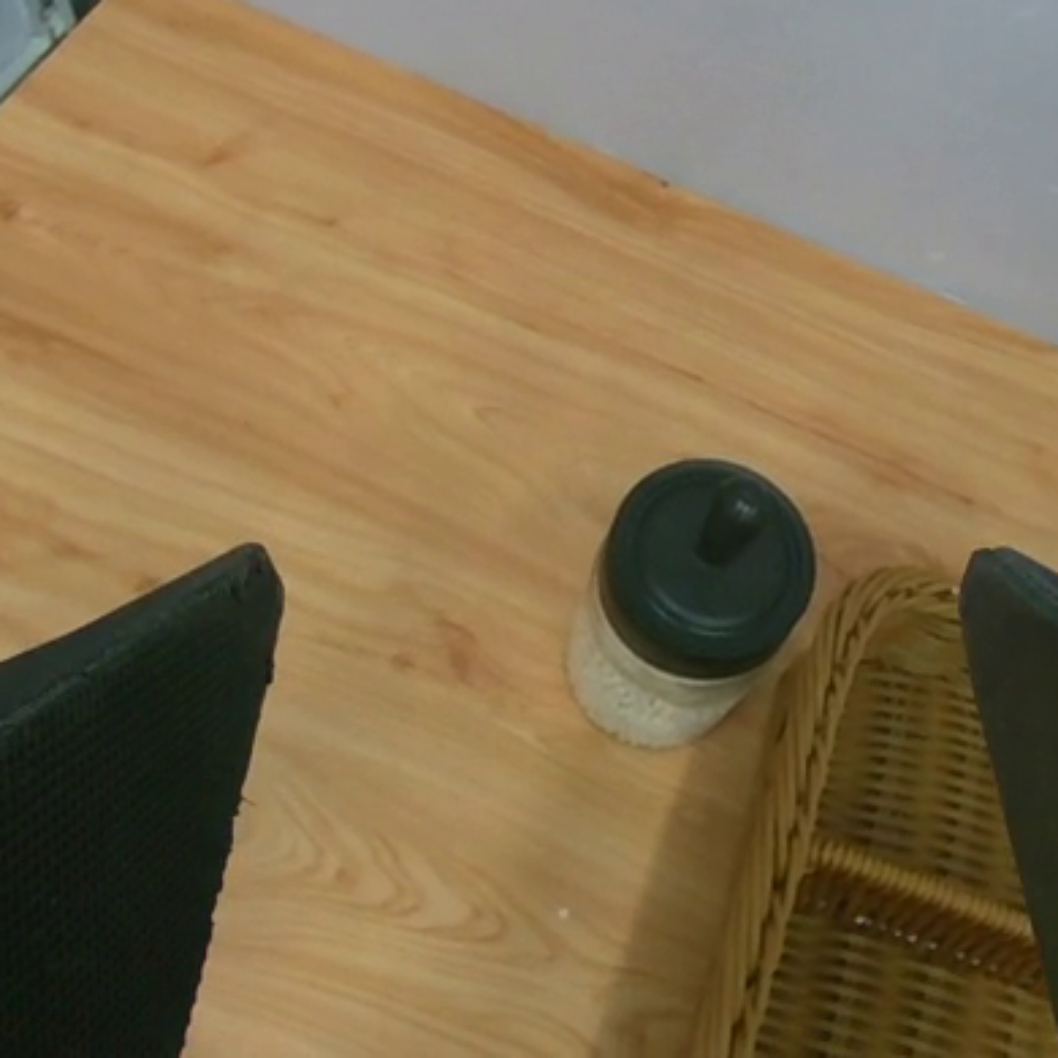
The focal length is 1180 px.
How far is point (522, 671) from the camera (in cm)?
42.6
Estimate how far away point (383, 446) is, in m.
0.460
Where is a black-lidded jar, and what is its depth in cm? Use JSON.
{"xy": [693, 603], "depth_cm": 33.2}
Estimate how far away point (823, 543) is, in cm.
46.8
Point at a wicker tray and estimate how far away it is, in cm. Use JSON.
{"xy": [877, 961], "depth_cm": 39.0}
